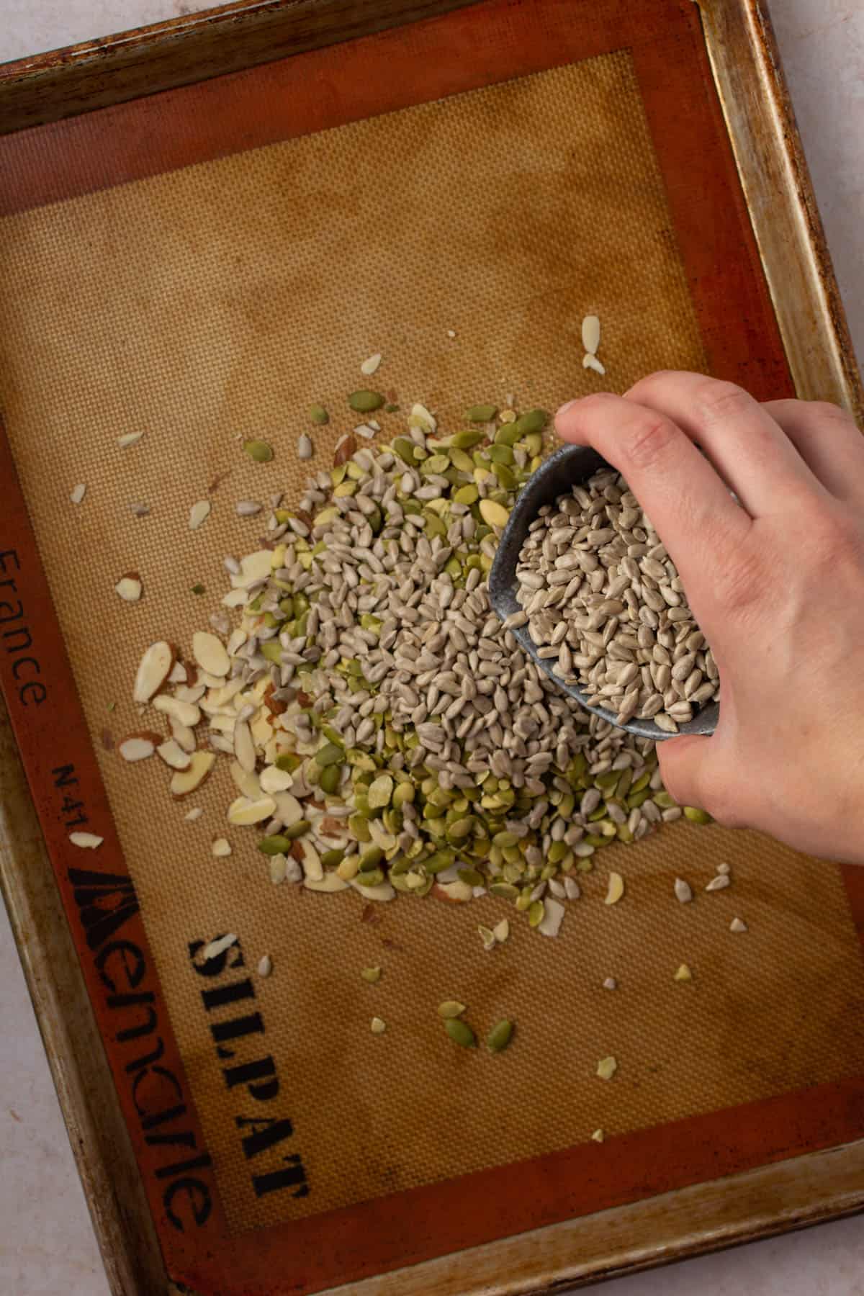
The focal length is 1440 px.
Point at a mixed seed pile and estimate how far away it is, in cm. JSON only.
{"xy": [415, 683], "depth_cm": 52.0}
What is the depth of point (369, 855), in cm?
54.3
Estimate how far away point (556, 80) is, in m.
0.560
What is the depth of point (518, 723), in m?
0.512
